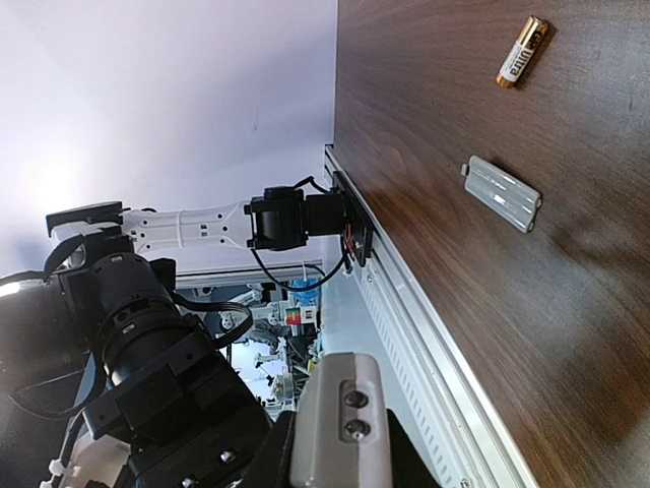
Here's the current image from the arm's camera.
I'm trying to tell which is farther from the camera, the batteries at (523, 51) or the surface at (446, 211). the surface at (446, 211)
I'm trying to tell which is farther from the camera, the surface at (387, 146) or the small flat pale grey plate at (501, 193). the surface at (387, 146)
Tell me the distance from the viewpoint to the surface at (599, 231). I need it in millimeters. 114 millimeters
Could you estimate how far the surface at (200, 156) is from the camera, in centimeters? 63.1 centimeters
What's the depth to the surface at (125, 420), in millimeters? 101 millimeters
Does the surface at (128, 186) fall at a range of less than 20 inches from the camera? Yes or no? no
